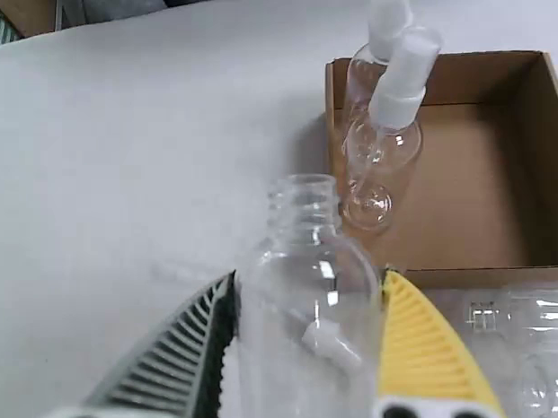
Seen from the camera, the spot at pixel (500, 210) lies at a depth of 281 millimetres.
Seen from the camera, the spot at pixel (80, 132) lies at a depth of 344 millimetres.
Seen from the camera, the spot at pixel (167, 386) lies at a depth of 81 millimetres.
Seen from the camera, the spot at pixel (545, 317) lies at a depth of 251 millimetres.
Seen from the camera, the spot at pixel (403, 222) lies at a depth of 284 millimetres.
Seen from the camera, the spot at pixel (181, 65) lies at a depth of 361 millimetres.
